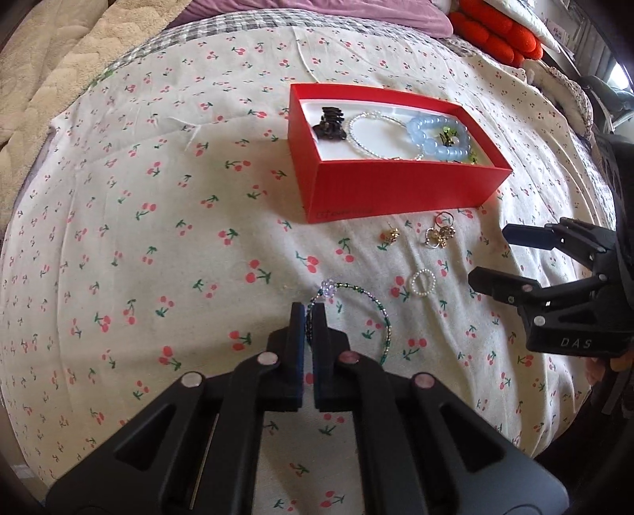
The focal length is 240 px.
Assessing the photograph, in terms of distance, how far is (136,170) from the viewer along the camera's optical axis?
0.17m

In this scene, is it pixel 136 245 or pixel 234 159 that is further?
pixel 234 159

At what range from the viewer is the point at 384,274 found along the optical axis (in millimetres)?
158

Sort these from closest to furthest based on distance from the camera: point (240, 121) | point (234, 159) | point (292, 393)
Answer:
point (292, 393) → point (234, 159) → point (240, 121)

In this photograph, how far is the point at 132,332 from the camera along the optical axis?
12.1cm

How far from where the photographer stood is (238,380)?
0.220ft

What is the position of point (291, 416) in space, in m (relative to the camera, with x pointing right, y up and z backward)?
(-0.008, -0.089, -0.109)

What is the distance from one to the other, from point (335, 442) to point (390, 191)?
0.16 meters

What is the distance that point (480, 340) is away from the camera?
0.14m

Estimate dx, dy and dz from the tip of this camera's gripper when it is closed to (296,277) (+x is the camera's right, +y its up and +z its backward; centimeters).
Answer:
(-0.6, 1.8, -1.6)

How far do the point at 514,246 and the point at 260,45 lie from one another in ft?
1.27

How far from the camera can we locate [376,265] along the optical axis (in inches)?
6.29

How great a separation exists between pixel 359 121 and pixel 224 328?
17.5 cm

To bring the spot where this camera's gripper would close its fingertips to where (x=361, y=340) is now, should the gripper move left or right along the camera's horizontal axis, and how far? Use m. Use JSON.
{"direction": "right", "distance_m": 0.033}

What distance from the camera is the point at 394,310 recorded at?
0.491ft

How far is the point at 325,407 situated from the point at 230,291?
0.09 meters

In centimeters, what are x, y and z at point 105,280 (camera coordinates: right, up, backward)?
(-14.8, -2.2, -13.4)

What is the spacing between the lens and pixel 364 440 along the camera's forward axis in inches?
1.80

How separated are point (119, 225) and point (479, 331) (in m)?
0.29

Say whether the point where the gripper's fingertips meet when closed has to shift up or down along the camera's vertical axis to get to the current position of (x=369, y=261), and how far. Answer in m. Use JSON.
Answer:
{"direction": "up", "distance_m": 0.027}

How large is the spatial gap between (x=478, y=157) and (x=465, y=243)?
0.08 m

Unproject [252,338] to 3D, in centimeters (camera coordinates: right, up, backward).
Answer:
(-3.0, -4.9, -12.8)

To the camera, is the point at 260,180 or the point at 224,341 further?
the point at 260,180

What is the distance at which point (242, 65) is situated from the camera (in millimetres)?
241

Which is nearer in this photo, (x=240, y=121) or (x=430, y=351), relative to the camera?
(x=430, y=351)

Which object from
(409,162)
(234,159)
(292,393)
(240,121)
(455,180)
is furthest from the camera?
(240,121)

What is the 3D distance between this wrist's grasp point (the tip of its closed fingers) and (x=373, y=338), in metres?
0.05
